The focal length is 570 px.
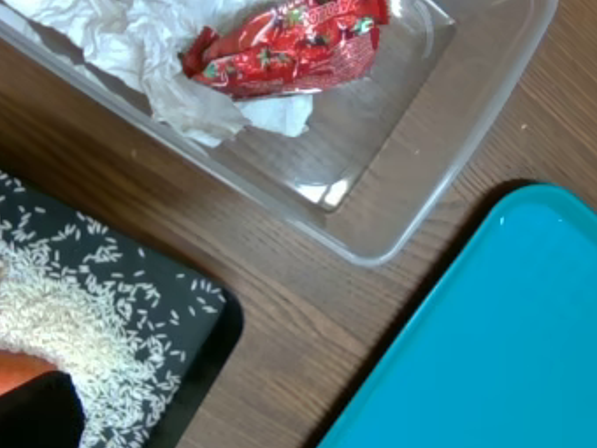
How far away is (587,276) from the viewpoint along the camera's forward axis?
16.38 inches

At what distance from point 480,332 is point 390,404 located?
0.273 feet

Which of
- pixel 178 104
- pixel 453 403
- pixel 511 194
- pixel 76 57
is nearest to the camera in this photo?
pixel 178 104

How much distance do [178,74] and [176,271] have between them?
13.0cm

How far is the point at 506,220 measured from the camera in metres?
0.398

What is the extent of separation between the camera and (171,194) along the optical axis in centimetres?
36.6

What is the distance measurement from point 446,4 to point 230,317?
0.249 m

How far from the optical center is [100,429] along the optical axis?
37.8 cm

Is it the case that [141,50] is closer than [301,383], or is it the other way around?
[141,50]

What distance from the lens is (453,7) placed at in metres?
0.362

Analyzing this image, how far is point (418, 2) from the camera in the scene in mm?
368

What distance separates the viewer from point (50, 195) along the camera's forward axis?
35.4cm

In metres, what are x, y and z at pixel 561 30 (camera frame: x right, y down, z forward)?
(0.188, -0.139, 0.387)

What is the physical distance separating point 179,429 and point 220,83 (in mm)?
221

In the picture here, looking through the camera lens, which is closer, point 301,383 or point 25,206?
point 25,206

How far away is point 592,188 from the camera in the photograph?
1.344ft

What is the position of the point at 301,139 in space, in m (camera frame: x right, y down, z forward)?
(0.002, -0.055, 0.372)

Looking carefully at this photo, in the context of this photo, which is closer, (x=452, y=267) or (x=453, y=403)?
(x=452, y=267)

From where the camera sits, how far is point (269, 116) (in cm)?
35.8

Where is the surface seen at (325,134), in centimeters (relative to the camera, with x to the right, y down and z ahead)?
(1.9, -5.9, 37.4)

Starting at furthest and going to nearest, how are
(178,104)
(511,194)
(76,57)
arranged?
(511,194) → (76,57) → (178,104)

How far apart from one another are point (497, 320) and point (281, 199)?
0.183 meters

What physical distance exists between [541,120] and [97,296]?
32.2cm
